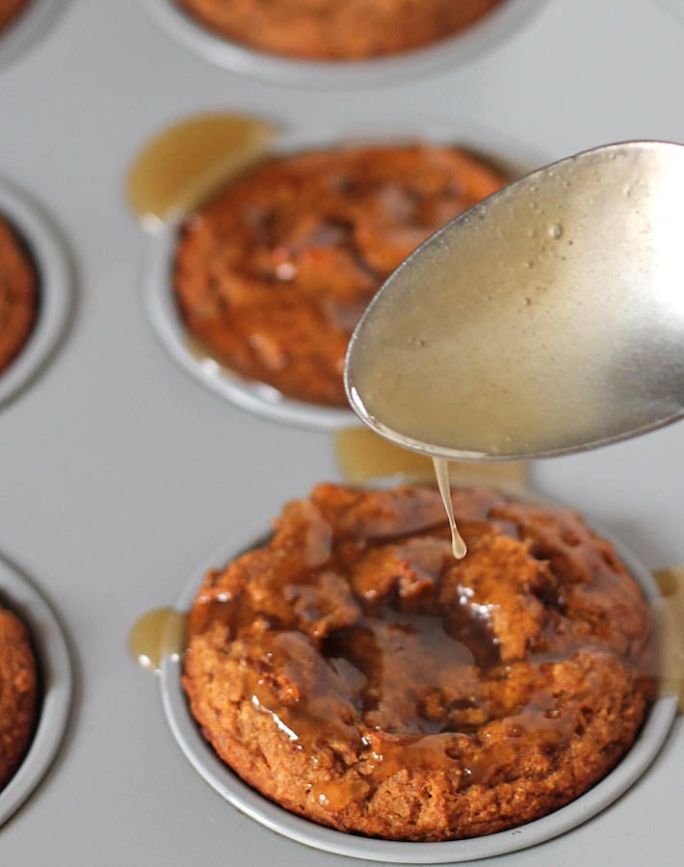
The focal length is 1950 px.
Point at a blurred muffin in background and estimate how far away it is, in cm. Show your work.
Pixel: (312, 253)
Opposite edges: (199, 340), (460, 149)
Span in pixels = √((460 − 199)² + (340 − 149)²) = 323 px
Physical span ≈ 5.4 cm
Depth = focal length × physical span / span in pixels = 1950 × 5.4 / 323 = 32.6 cm
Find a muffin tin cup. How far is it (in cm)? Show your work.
Pixel: (287, 145)
Opposite edges: (183, 368), (455, 119)
Span in pixels = √((455 − 183)² + (368 − 119)²) = 369 px
Physical span ≈ 6.2 cm
Depth = focal length × physical span / span in pixels = 1950 × 6.2 / 369 = 32.8 cm
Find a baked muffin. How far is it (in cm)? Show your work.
Pixel: (422, 661)
Opposite edges: (187, 665), (649, 661)
Span in pixels = √((649 − 187)² + (665 − 661)²) = 462 px
Physical span ≈ 6.5 cm
Depth = focal length × physical span / span in pixels = 1950 × 6.5 / 462 = 27.4 cm
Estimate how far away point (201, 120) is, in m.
0.351
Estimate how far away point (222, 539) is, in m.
0.299
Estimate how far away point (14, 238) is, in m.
0.333
